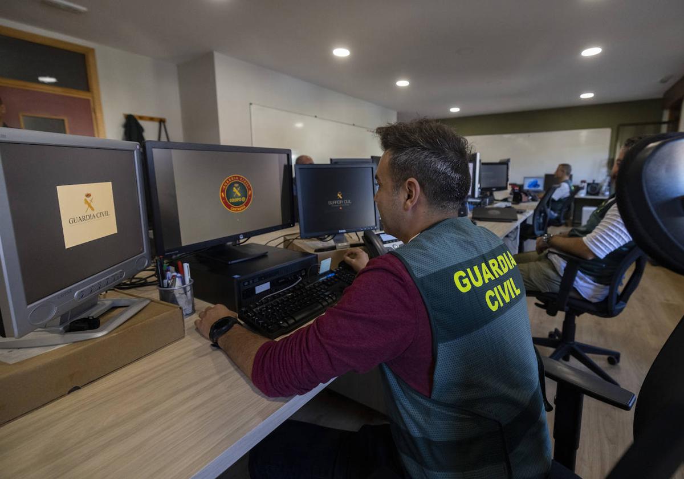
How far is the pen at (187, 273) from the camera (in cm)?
103.9
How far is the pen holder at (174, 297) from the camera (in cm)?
104.4
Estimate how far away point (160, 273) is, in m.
1.020
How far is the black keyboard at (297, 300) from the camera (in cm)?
105.9
